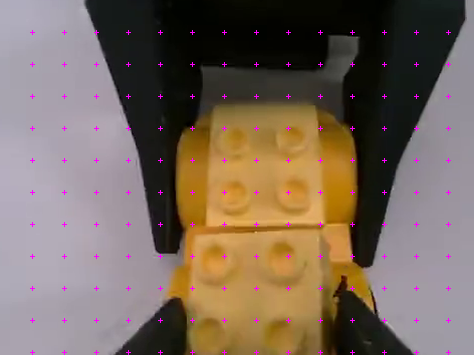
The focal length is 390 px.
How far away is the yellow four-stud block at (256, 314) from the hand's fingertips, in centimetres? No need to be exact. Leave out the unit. 1
